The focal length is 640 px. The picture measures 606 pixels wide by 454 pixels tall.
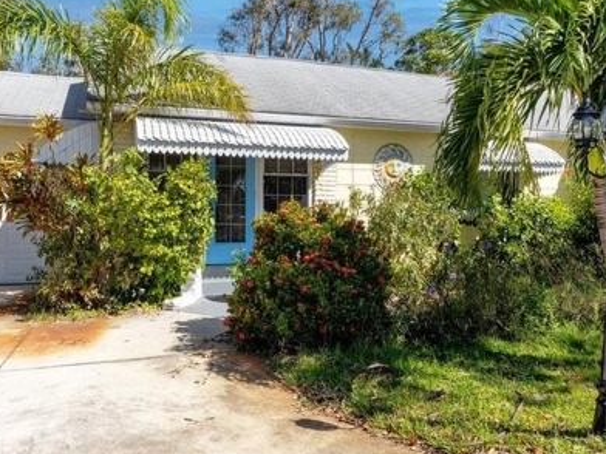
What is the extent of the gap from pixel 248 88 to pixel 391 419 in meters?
9.62

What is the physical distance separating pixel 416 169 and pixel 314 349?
723 cm

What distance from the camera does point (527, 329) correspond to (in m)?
8.33

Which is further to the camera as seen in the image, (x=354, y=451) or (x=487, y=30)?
(x=487, y=30)

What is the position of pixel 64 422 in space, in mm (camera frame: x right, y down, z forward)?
(-1972, 1611, 5467)

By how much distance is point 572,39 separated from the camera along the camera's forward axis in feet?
17.2

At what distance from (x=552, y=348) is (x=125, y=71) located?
7370 millimetres

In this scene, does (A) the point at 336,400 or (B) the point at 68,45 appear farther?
(B) the point at 68,45

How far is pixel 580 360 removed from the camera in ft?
23.5

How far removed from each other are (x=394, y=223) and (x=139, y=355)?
3.43 metres

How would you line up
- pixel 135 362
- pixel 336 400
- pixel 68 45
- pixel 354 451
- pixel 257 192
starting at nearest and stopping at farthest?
pixel 354 451 → pixel 336 400 → pixel 135 362 → pixel 68 45 → pixel 257 192

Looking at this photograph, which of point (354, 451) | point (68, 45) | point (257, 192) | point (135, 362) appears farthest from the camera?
point (257, 192)

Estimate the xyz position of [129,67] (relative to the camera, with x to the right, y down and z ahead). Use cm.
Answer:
(-273, -253, 1007)

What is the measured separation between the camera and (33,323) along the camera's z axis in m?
9.15

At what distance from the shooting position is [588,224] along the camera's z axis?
10.2 metres

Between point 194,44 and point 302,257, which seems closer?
point 302,257

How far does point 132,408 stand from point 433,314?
12.3ft

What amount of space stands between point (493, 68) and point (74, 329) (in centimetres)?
631

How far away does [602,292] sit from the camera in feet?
28.6

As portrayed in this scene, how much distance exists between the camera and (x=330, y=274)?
7.27 metres

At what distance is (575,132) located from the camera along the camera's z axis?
6.21 metres

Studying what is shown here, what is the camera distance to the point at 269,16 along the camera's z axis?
30.5 metres

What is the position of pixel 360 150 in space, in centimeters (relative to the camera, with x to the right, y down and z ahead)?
(125, -164, 1356)
